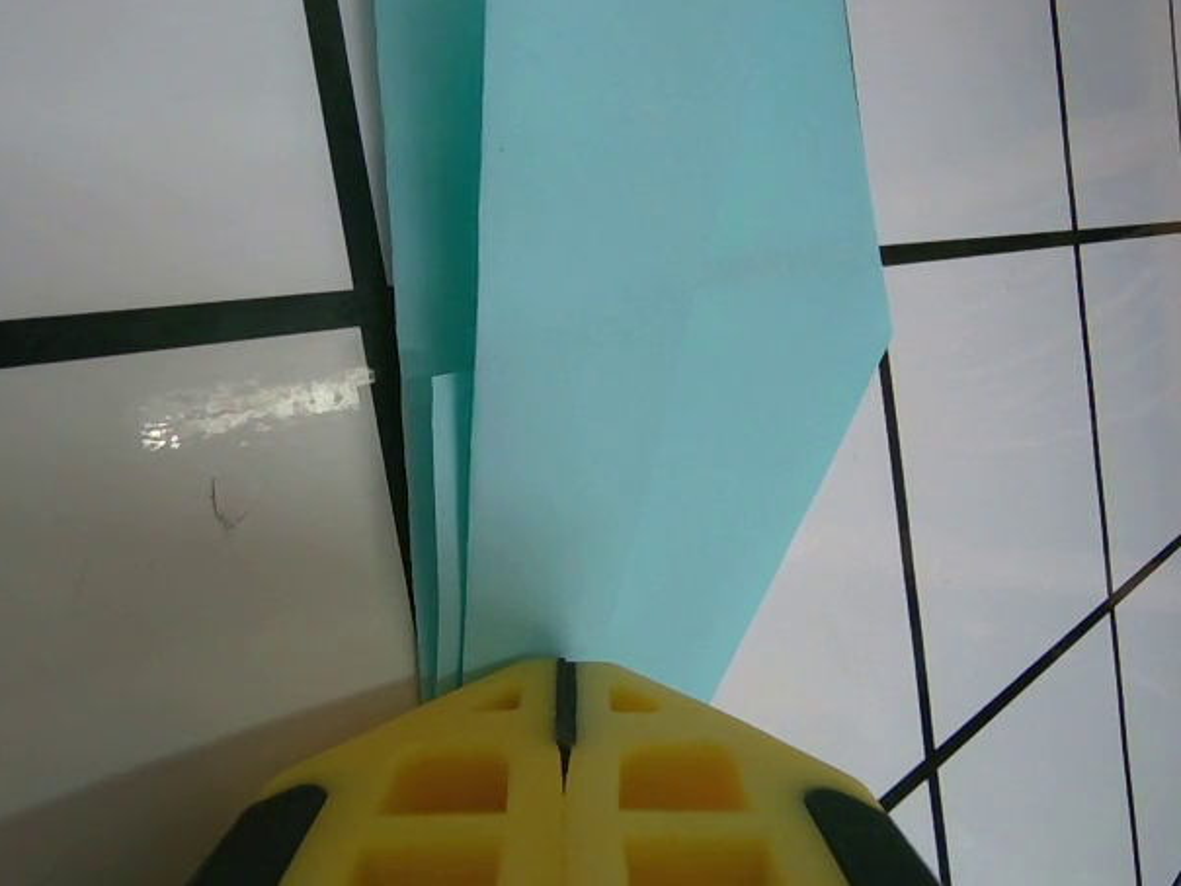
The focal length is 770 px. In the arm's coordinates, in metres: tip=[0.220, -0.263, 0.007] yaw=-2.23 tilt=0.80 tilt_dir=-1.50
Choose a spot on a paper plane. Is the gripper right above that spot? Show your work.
Paper plane: at (654, 321)
Spot straight below the gripper: (544, 695)
Offset right in the image ≈ 0.016 m
Offset up in the image ≈ 0.048 m
Image right, in the arm's axes = (cos(yaw), sin(yaw)) = (cos(-2.23), sin(-2.23)) = (-0.612, -0.790)
Image up, in the arm's axes = (-sin(yaw), cos(yaw)) = (0.790, -0.612)
Move = offset right · image right + offset up · image up = 0.016 · (-0.612, -0.790) + 0.048 · (0.790, -0.612) = (0.028, -0.042) m
New position = tip + move = (0.220, -0.263) + (0.028, -0.042) = (0.248, -0.305) m
Distance to move = √(0.028² + (-0.042)²) = 0.050 m
Lined up (within 0.02 m)? 0.050 ≥ 0.02, so no
